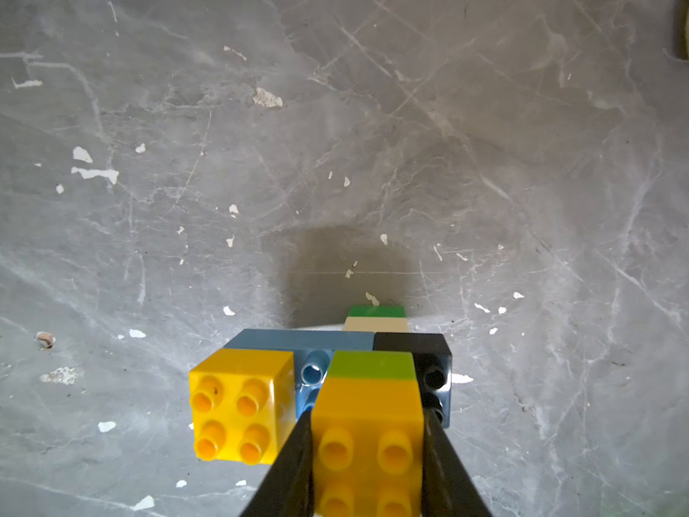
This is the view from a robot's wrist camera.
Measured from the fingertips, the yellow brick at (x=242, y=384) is 43 mm away.
